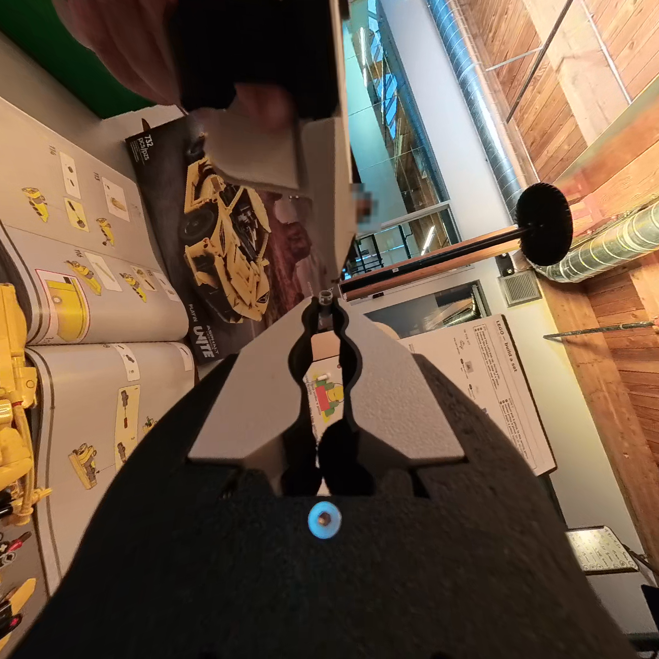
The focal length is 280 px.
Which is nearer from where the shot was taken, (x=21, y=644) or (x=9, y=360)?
(x=21, y=644)

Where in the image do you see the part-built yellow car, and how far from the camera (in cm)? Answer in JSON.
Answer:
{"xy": [14, 410], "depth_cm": 17.8}

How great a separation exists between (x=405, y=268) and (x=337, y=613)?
156.5cm

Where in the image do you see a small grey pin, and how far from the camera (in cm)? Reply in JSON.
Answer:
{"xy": [326, 295], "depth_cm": 14.3}

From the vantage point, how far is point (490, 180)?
363.2 cm

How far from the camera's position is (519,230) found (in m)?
1.410

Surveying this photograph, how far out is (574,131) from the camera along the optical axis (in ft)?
9.379

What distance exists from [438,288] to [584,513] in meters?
3.060

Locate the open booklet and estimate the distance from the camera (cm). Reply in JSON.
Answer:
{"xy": [89, 285], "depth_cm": 28.7}

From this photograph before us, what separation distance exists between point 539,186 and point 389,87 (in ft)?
13.706

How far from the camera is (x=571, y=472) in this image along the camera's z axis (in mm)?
3208

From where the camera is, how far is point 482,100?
9.384 feet

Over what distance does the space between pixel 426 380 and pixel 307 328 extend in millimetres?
48

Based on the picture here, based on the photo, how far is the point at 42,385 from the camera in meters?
0.226

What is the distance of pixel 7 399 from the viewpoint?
176mm

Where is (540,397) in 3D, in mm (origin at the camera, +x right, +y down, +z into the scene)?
(2558, 821, 3348)

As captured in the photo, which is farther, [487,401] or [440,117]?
[440,117]

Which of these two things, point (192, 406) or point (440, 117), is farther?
point (440, 117)

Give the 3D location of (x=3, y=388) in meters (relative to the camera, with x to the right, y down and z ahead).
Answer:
(-0.208, 0.037, 0.176)

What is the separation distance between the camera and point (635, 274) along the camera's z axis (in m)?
2.253
